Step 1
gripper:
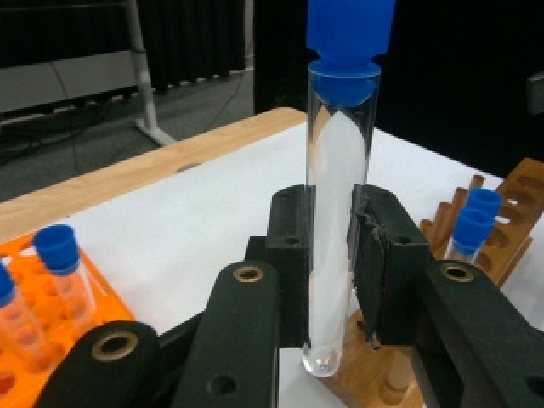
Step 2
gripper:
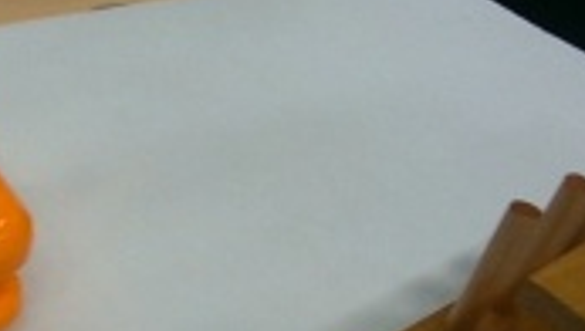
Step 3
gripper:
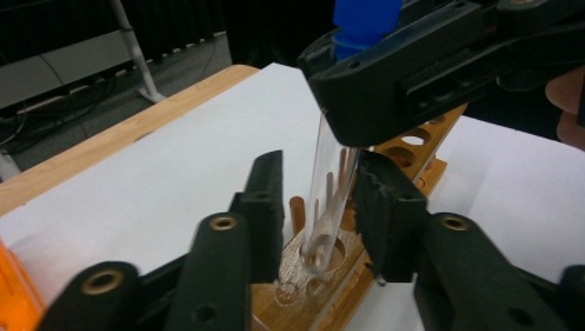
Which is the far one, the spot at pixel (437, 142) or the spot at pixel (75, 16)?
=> spot at pixel (75, 16)
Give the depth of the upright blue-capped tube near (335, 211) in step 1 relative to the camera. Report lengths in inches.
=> 3.0
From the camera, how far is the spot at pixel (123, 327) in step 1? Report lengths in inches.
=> 2.5
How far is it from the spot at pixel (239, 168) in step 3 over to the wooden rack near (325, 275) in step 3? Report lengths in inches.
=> 8.2
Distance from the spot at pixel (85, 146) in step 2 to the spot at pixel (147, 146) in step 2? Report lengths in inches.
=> 1.1
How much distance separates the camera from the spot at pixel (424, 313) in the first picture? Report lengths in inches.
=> 2.8
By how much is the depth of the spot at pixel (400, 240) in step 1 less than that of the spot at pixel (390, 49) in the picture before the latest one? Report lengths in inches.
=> 15.4
